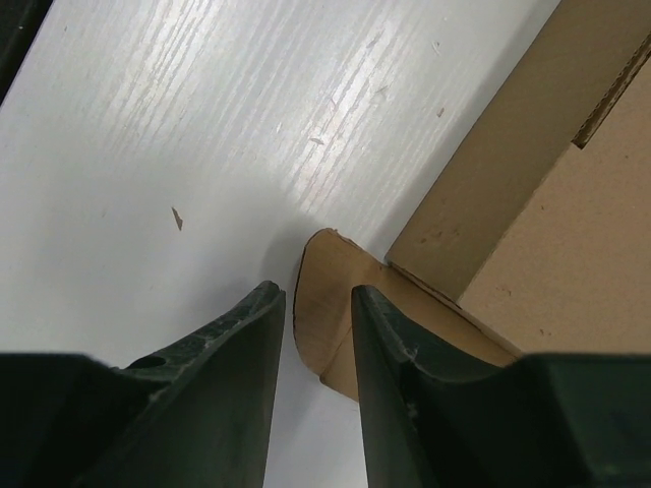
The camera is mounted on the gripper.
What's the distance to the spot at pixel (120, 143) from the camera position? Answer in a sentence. The distance from the camera to the spot at pixel (120, 143) is 15.0 centimeters.
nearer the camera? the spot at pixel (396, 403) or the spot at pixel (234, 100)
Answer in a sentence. In the comparison between the spot at pixel (396, 403) and the spot at pixel (234, 100), the closer to the camera is the spot at pixel (396, 403).
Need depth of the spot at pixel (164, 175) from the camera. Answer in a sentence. The distance from the camera to the spot at pixel (164, 175) comes out to 15.5 centimeters.
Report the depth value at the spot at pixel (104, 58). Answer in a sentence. From the lens, the spot at pixel (104, 58) is about 14.3 centimeters away.
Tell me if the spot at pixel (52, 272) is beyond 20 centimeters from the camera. No.
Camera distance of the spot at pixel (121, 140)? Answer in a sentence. The distance from the camera to the spot at pixel (121, 140) comes out to 14.9 centimeters.
